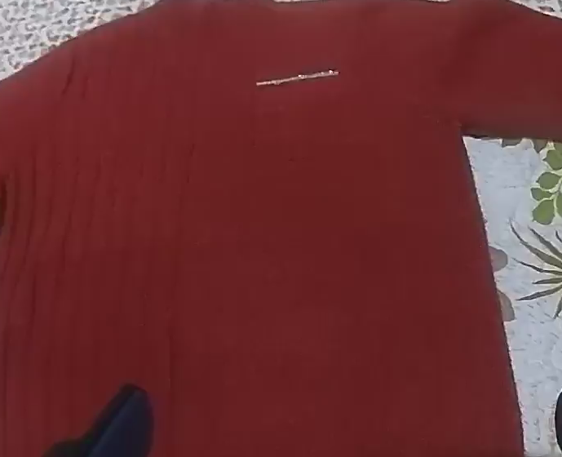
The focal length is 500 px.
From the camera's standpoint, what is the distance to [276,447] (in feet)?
1.107

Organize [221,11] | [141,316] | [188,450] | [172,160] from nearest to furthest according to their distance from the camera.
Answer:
[188,450]
[141,316]
[172,160]
[221,11]

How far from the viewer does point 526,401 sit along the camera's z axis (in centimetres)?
32.9

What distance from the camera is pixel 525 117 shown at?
16.76 inches

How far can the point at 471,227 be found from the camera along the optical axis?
396 mm

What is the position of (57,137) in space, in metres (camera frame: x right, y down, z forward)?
(-0.239, -0.096, 0.489)

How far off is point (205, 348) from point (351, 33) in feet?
1.135

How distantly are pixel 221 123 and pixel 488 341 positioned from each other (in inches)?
12.32

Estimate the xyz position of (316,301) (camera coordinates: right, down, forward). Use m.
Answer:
(0.027, 0.056, 0.385)

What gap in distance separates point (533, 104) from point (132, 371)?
1.408 feet

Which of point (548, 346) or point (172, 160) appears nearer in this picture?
point (548, 346)

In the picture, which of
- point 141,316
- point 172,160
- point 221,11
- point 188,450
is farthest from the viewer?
point 221,11

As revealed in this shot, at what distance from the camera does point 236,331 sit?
38.0 cm

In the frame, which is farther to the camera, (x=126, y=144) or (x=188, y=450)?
(x=126, y=144)

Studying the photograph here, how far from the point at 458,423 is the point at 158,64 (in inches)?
18.02

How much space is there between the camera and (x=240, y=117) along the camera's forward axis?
1.576 ft

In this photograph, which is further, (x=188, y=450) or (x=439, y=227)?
(x=439, y=227)

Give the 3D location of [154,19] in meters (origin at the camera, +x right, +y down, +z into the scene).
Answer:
(-0.155, -0.243, 0.543)

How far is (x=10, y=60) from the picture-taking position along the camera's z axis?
556 mm

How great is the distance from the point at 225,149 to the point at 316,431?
0.262m

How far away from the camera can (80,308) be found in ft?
1.317

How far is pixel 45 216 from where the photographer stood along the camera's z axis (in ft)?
1.478

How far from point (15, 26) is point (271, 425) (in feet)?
2.002
